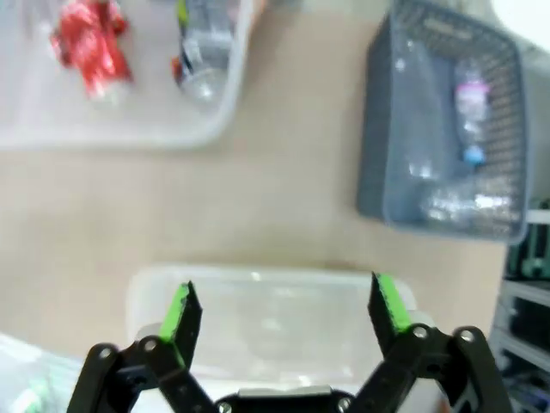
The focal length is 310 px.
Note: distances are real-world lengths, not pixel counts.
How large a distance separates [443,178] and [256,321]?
0.35 metres

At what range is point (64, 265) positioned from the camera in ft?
1.30

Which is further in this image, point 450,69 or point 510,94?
point 450,69

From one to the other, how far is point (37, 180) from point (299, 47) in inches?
17.97

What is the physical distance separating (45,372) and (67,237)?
44.4 centimetres

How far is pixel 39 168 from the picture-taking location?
0.39m

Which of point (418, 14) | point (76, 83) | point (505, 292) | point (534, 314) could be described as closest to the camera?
point (418, 14)

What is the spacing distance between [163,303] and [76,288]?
0.483ft

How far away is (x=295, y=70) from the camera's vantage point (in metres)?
0.41

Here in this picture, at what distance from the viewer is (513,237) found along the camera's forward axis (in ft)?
1.03

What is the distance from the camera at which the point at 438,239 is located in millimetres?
430

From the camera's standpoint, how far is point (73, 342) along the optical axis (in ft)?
1.30

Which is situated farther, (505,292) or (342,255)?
(505,292)

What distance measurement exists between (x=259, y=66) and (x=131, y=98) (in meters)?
0.19

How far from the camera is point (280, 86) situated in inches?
16.26

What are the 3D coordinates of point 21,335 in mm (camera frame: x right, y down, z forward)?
(-454, 220, 388)

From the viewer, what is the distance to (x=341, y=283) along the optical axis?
0.42 metres

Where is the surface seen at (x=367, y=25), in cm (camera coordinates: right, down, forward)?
(14.7, -29.8, 42.1)

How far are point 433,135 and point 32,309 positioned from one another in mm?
708

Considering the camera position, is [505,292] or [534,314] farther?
[505,292]

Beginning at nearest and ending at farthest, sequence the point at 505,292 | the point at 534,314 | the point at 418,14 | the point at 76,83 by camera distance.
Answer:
the point at 418,14
the point at 76,83
the point at 534,314
the point at 505,292

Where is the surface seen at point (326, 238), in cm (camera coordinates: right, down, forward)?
(7.0, 3.5, 41.9)

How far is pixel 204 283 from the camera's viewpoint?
1.342 feet
